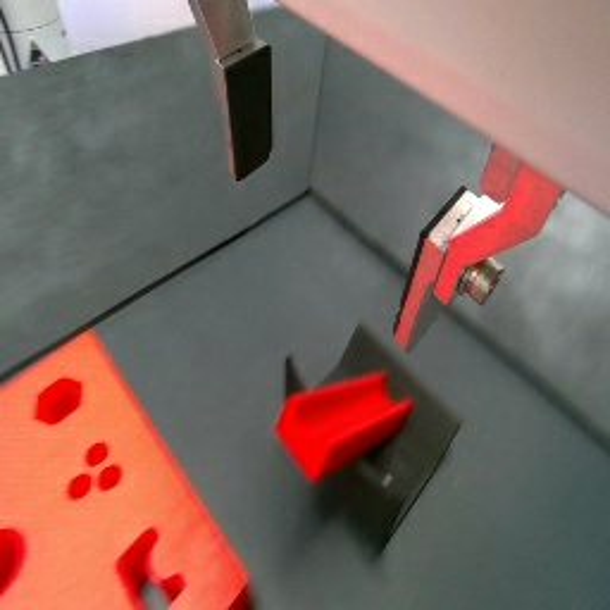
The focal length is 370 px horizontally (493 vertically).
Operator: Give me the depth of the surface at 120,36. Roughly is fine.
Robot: 87 centimetres
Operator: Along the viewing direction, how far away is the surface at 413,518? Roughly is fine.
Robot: 32 centimetres
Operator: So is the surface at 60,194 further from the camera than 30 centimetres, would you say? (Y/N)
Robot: Y
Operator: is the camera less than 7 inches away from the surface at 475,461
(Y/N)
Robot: N
